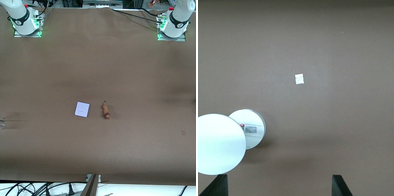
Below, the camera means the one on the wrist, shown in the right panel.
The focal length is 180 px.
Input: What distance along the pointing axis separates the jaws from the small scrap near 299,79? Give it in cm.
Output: Around 39.2 cm.
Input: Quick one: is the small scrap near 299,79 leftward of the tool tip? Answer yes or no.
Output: No.
